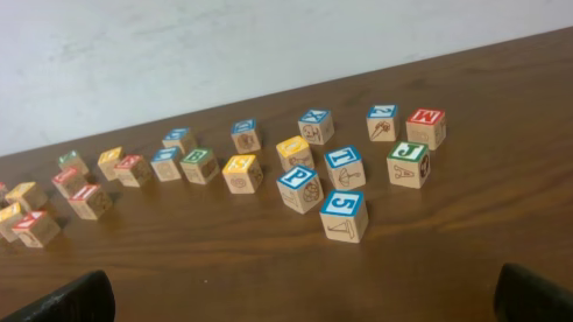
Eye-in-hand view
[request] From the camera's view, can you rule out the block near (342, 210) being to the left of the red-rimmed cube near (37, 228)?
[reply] yes
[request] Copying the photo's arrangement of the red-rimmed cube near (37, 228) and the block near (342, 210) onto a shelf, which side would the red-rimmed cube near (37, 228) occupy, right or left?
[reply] left
